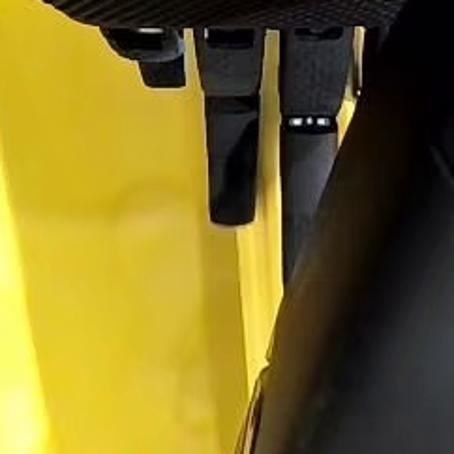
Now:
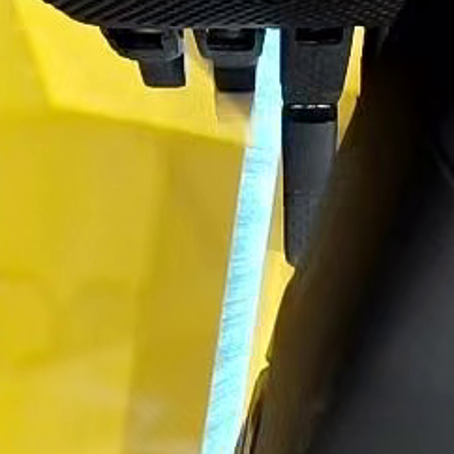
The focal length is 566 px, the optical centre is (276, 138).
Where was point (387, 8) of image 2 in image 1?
on the gripper
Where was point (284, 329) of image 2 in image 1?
on the gripper
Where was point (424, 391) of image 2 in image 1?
on the gripper
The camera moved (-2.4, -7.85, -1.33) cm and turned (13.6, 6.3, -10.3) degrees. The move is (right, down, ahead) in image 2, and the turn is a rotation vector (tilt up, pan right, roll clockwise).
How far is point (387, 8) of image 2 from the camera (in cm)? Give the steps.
Same point in image 1: it moves with the camera, so can't triangulate
Depth ~ 8.1 cm
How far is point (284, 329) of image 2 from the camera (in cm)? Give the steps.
Same point in image 1: it moves with the camera, so can't triangulate
Depth ~ 8.0 cm
